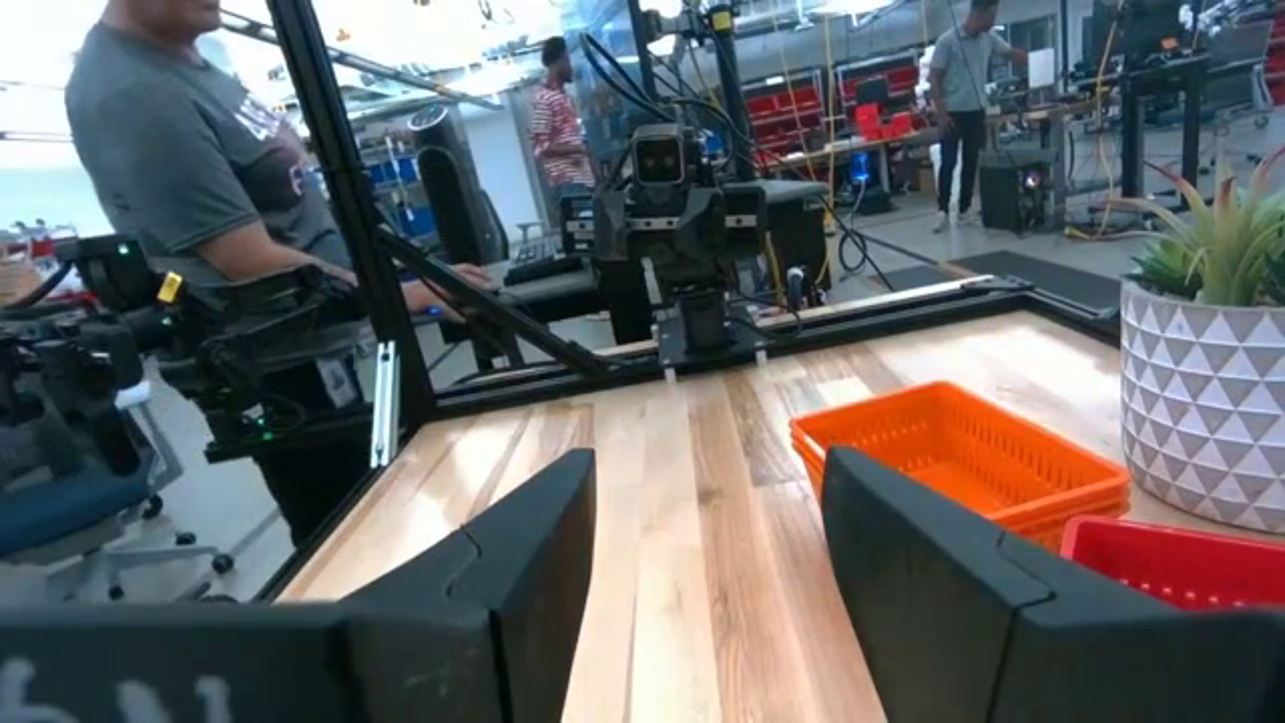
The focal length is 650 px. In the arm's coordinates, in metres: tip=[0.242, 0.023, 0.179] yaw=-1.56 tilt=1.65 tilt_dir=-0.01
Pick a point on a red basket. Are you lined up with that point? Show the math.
Red basket: pixel (1201, 571)
Spot straight below the gripper: below the picture
Offset right in the picture ~ 0.193 m
Offset up in the picture ~ 0.134 m
Picture right, in the arm's axes = (cos(yaw), sin(yaw)) = (cos(-1.56), sin(-1.56)) = (0.011, -1.000)
Picture up, in the arm's axes = (-sin(yaw), cos(yaw)) = (1.000, 0.011)
Move = offset right * picture right + offset up * picture up = 0.193 * (0.011, -1.000) + 0.134 * (1.000, 0.011) = (0.136, -0.192) m
New position = tip + move = (0.242, 0.023) + (0.136, -0.192) = (0.378, -0.169) m
Length of the move = sqrt(0.136**2 + (-0.192)**2) = 0.235 m
Lined up (within 0.02 m)? 0.235 >= 0.02, so no
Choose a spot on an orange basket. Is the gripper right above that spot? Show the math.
Orange basket: pixel (930, 430)
Spot straight below the gripper: below the picture
Offset right in the picture ~ 0.154 m
Offset up in the picture ~ 0.309 m
Picture right, in the arm's axes = (cos(yaw), sin(yaw)) = (cos(-1.56), sin(-1.56)) = (0.011, -1.000)
Picture up, in the arm's axes = (-sin(yaw), cos(yaw)) = (1.000, 0.011)
Move = offset right * picture right + offset up * picture up = 0.154 * (0.011, -1.000) + 0.309 * (1.000, 0.011) = (0.311, -0.151) m
New position = tip + move = (0.242, 0.023) + (0.311, -0.151) = (0.553, -0.128) m
Length of the move = sqrt(0.311**2 + (-0.151)**2) = 0.346 m
Lined up (within 0.02 m)? 0.346 >= 0.02, so no
